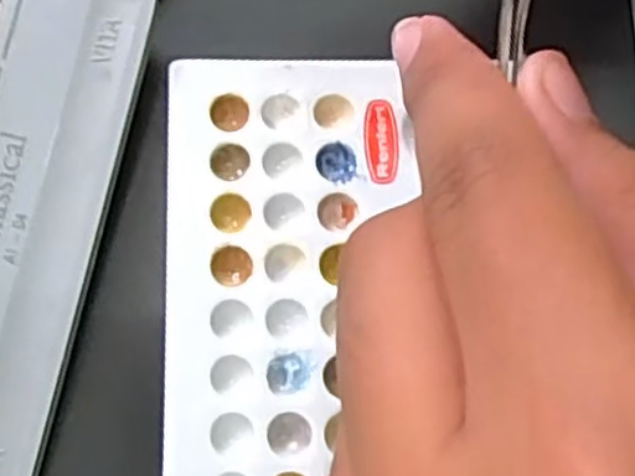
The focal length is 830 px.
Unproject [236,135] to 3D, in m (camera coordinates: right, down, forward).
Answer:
(-0.021, -0.026, 0.214)

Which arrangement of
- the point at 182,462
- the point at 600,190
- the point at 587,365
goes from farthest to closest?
the point at 182,462 → the point at 600,190 → the point at 587,365

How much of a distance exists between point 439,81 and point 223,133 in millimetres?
103

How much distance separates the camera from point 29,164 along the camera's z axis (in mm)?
200

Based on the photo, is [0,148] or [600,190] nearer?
[600,190]

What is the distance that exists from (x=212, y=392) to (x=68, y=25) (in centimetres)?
9.8

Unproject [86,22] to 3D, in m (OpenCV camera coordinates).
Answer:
(-0.058, -0.054, 0.209)

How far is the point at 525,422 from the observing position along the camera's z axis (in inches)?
3.10

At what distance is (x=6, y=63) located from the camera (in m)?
0.20

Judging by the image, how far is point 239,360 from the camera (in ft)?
0.64

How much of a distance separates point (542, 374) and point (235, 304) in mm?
126

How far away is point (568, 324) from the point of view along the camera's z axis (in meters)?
0.08

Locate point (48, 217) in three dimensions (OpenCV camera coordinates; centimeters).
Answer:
(-6.5, -0.5, 19.7)

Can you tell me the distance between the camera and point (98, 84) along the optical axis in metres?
0.21

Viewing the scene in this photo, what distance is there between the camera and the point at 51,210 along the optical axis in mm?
198

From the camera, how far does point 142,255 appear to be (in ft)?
0.72

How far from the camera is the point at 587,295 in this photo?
85 mm

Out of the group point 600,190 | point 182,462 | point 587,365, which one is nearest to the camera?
point 587,365

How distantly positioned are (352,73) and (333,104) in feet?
0.03

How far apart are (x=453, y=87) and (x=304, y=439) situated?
10.4 centimetres

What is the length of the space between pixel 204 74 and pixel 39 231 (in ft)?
0.19

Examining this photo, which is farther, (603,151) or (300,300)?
(300,300)

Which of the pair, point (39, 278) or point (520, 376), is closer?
point (520, 376)
